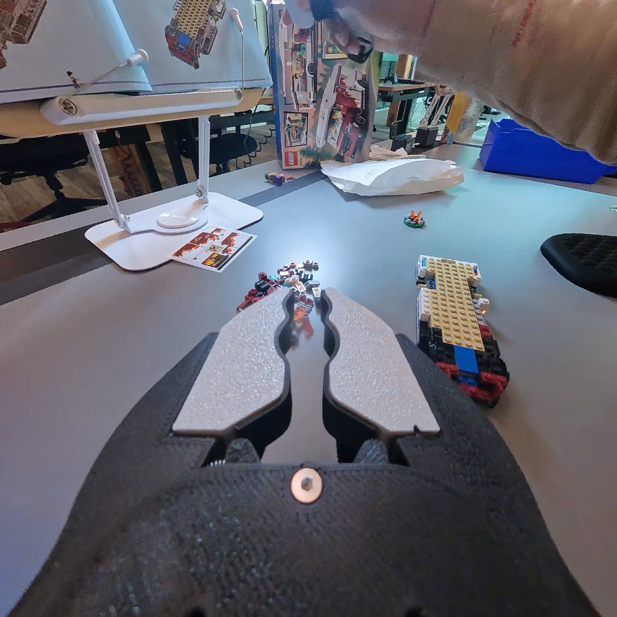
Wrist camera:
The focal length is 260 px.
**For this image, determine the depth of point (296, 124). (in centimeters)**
Looks like 56.6 centimeters.

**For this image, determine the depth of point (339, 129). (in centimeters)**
Looks like 59.1 centimeters.

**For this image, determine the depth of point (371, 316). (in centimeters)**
Looks like 10.5 centimeters.

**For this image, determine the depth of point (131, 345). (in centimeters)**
Looks like 23.6 centimeters.

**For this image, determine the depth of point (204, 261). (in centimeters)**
Looks like 33.4 centimeters.

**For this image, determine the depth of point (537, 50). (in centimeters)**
Looks like 24.9 centimeters.

